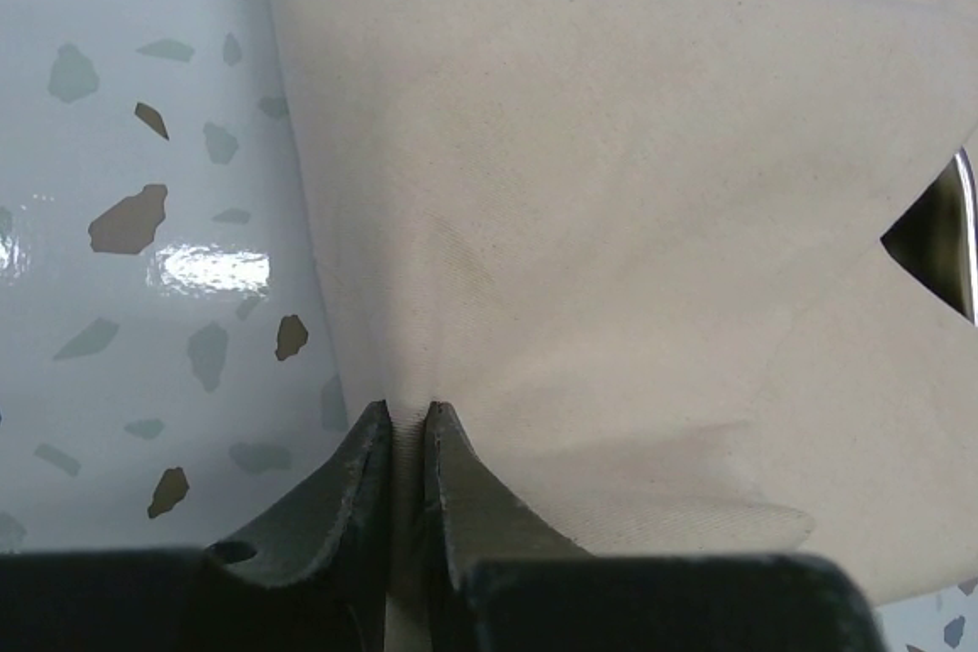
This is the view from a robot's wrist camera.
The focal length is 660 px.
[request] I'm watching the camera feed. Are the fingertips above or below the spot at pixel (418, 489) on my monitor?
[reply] above
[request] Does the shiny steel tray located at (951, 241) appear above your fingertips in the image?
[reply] yes
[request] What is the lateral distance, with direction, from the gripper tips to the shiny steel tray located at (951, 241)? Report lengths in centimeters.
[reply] right by 21.9cm
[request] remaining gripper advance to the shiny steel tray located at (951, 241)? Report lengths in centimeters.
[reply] 12.0cm
